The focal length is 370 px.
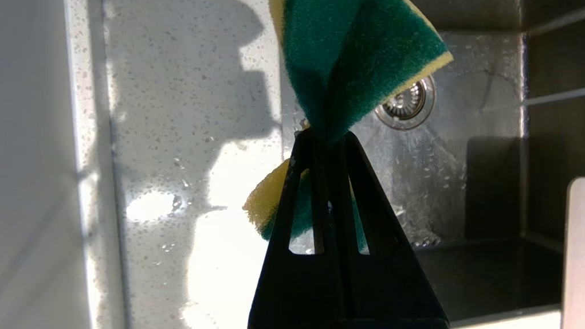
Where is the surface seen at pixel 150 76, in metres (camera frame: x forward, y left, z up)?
(0.328, 0.125, 0.078)

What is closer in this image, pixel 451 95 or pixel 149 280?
pixel 149 280

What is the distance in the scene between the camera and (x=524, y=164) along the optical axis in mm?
642

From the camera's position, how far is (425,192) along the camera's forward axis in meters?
0.616

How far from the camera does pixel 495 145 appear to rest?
2.077ft

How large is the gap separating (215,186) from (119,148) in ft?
0.295

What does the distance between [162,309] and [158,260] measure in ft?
0.151

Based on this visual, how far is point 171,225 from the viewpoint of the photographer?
1.116 feet

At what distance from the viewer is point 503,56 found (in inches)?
24.55

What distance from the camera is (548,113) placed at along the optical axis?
59.3 centimetres

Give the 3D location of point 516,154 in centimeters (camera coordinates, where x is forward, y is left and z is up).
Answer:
(64.1, -38.8, 1.8)

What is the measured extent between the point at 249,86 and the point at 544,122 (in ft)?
1.703

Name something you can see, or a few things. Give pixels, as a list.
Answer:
- folded green-and-yellow sponge [349,42]

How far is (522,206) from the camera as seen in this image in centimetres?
64.7

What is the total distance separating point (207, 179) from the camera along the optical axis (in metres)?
0.343

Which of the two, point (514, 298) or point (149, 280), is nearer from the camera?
point (149, 280)

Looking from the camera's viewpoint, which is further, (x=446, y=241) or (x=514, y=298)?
(x=446, y=241)

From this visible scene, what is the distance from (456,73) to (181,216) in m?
0.502
